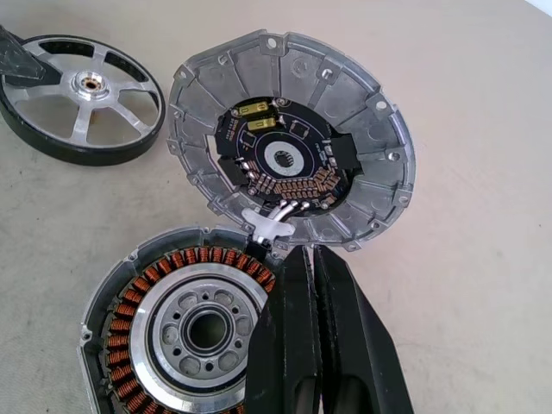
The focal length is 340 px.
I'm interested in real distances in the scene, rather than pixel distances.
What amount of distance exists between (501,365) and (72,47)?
272 millimetres

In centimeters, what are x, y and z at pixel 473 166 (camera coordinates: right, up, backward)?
(14.6, 2.9, -24.6)

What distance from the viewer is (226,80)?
0.10 meters

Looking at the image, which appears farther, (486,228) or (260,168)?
(486,228)

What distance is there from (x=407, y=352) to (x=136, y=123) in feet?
0.58

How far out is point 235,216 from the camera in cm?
13.5

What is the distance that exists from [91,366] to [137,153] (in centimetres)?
10.7

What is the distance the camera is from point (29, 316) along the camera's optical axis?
0.425 feet

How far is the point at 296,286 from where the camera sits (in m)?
0.08

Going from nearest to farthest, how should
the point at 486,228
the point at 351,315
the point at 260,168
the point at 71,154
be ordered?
1. the point at 351,315
2. the point at 260,168
3. the point at 71,154
4. the point at 486,228

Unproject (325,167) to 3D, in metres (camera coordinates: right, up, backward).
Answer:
(0.017, 0.012, -0.108)

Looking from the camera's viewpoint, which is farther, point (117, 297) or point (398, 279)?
point (398, 279)

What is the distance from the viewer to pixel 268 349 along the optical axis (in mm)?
64

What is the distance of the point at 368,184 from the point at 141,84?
148 mm

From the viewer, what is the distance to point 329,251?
8.9 centimetres

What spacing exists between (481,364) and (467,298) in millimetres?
33

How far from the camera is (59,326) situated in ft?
0.43

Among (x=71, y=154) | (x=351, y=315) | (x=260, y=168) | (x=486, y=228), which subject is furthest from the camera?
(x=486, y=228)

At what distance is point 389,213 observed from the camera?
0.343 ft

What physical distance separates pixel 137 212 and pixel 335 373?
0.13 metres

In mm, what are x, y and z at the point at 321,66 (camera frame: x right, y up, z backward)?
(13, 36, -87)

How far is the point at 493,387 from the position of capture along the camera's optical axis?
15.7 cm

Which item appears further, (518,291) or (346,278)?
(518,291)
